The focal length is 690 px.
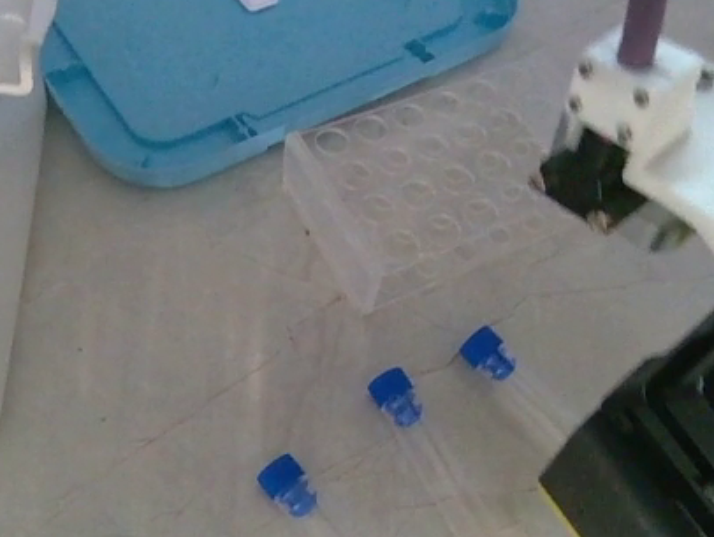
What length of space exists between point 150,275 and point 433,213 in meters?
0.120

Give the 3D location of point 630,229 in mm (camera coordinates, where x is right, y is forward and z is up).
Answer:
(66, 174, 9)

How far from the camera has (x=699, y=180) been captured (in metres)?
0.155

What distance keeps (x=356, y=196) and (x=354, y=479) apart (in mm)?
111

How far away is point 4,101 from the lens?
0.239m

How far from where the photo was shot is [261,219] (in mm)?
308

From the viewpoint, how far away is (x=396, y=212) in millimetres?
281

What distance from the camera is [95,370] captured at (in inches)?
10.25

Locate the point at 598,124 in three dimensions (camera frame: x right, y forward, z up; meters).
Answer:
(0.053, 0.161, 0.032)

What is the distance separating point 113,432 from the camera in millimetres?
248

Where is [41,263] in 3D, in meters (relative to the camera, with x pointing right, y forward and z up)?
(-0.133, 0.281, 0.002)

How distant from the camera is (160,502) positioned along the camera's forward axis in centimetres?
23.7

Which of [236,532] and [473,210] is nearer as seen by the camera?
[236,532]

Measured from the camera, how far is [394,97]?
0.356 m

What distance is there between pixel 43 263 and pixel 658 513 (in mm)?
242

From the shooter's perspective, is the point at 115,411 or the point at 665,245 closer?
the point at 665,245

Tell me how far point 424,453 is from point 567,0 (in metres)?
0.287

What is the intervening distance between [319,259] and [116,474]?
0.401 ft

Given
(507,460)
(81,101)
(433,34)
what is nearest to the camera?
(507,460)

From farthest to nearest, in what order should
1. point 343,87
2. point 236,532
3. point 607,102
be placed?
point 343,87 → point 236,532 → point 607,102

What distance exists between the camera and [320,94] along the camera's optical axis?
346 millimetres

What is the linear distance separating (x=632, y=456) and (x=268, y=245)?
0.584 ft
